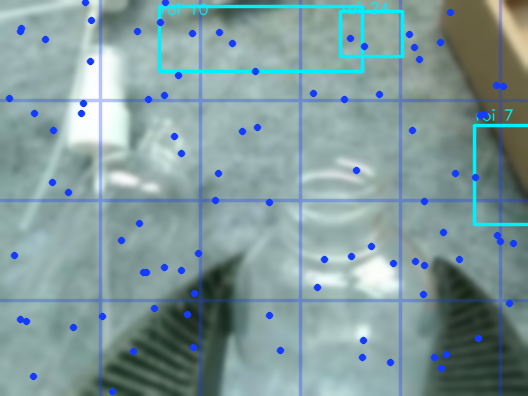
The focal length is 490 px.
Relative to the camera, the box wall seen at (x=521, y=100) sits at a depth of 15.6 cm.
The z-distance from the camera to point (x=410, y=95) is 19.4 cm.
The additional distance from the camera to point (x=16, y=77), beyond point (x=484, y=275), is 5.1 cm.
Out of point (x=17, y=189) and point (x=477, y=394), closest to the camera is point (x=477, y=394).
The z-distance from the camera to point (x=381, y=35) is 20.5 cm.
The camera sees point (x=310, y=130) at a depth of 19.5 cm.
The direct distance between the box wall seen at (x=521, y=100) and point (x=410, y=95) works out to 4.7 cm.
